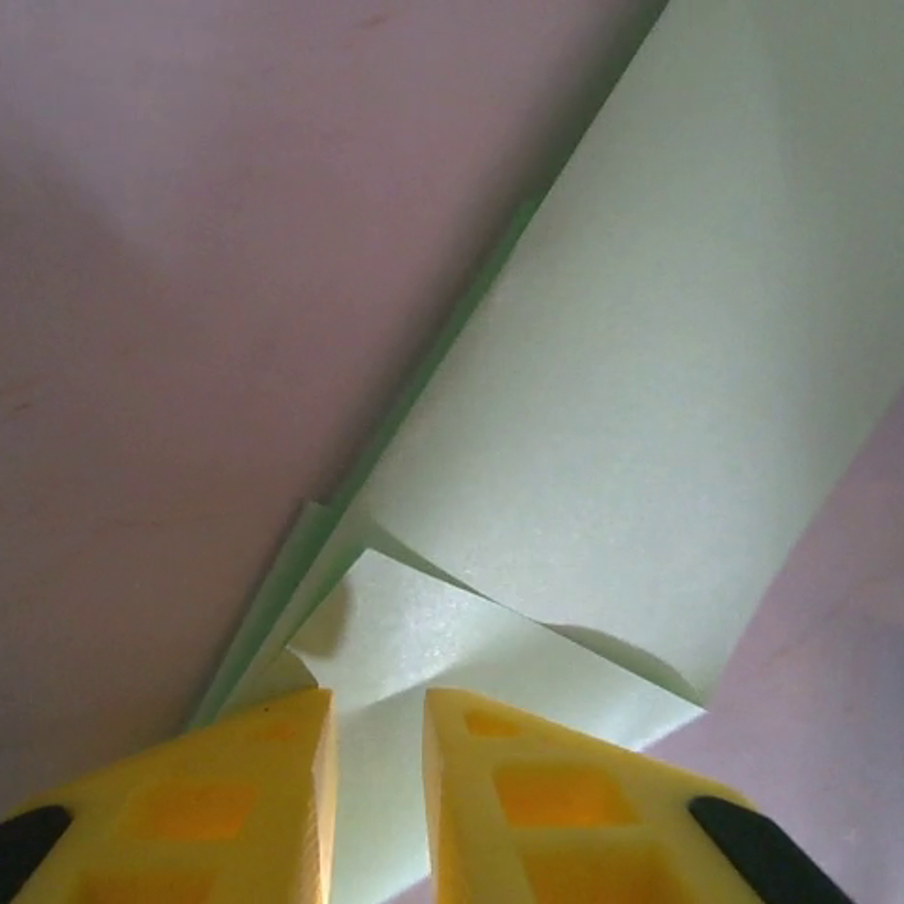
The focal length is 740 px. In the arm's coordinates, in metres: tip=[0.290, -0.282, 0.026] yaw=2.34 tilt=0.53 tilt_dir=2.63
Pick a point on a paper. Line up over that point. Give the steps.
Paper: pixel (396, 631)
Where the gripper would land: (352, 697)
Offset right in the image ≈ 0.007 m
Offset up in the image ≈ 0.009 m
Image right, in the arm's axes = (cos(yaw), sin(yaw)) = (cos(2.34), sin(2.34)) = (-0.696, 0.718)
Image up, in the arm's axes = (-sin(yaw), cos(yaw)) = (-0.718, -0.696)
Move = offset right × image right + offset up × image up = 0.007 × (-0.696, 0.718) + 0.009 × (-0.718, -0.696) = (-0.011, -0.001) m
New position = tip + move = (0.290, -0.282) + (-0.011, -0.001) = (0.279, -0.283) m
Distance to move = √((-0.011)² + (-0.001)²) = 0.011 m
Lined up before moving (within 0.02 m)? 0.011 < 0.02, so yes
